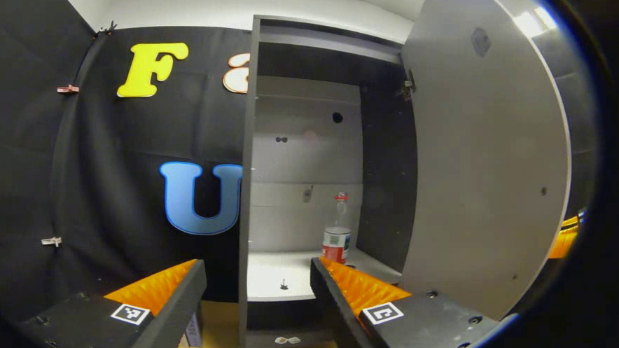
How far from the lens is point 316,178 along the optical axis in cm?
67.5

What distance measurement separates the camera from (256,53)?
353mm

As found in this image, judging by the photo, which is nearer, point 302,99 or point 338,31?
point 338,31

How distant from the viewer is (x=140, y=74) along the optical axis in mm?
642

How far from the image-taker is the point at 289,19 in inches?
15.37

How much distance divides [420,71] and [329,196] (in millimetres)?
467

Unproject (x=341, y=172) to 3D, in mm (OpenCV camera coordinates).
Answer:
(101, -4, 699)

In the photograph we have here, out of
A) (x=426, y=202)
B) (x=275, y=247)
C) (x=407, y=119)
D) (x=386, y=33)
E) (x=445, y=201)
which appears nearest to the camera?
(x=445, y=201)

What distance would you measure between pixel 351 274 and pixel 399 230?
0.426m

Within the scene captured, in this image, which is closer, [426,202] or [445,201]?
[445,201]

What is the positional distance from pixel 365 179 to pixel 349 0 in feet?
4.600

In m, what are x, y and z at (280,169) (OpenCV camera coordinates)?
(-0.084, -0.014, 0.646)

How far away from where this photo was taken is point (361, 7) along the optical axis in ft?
3.659

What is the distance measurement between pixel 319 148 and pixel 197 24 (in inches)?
36.66

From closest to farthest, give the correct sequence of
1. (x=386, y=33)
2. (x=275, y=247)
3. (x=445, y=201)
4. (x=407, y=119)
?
(x=445, y=201) → (x=407, y=119) → (x=275, y=247) → (x=386, y=33)

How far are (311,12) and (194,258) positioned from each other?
5.018 ft

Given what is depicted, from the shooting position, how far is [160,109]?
0.683 metres

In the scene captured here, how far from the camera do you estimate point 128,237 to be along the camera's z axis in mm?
617

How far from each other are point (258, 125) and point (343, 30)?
39.2 cm

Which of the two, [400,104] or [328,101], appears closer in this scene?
[400,104]

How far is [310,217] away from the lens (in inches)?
26.16

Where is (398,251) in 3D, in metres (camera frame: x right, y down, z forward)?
(0.225, 0.212, 0.490)

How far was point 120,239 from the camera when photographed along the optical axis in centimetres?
60.2
